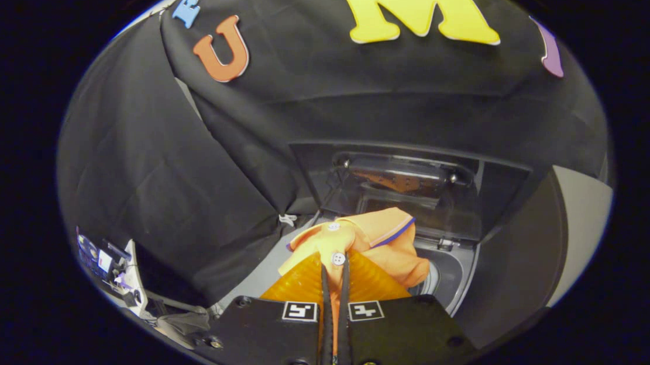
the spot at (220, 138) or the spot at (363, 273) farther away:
spot at (220, 138)
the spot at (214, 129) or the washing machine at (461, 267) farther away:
spot at (214, 129)
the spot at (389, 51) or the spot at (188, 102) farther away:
spot at (188, 102)
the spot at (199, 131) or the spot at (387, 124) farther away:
spot at (199, 131)
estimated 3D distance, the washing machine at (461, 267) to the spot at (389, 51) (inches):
21.4
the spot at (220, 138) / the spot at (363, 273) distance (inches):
36.0
